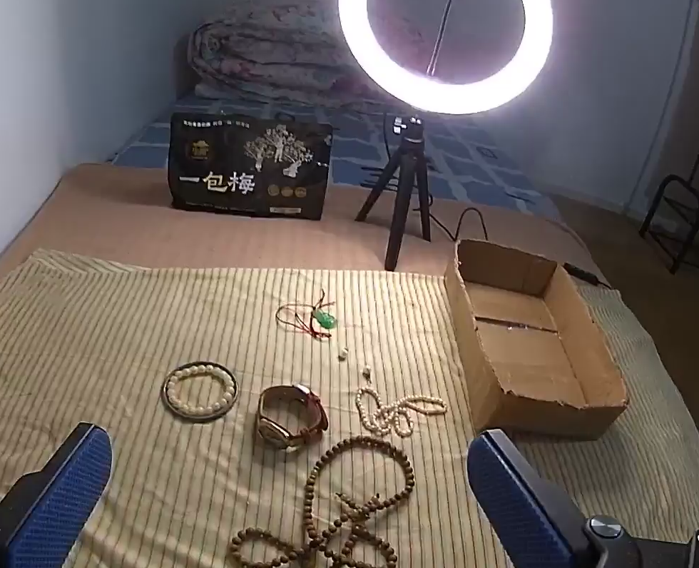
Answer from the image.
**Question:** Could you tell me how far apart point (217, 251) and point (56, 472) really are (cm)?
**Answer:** 50.5

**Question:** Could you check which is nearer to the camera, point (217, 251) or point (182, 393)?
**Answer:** point (182, 393)

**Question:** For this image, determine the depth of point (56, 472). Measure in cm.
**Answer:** 7.2

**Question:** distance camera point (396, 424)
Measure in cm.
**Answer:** 39.0

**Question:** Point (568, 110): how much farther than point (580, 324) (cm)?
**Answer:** 126.1

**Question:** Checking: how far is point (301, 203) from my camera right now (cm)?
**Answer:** 64.2

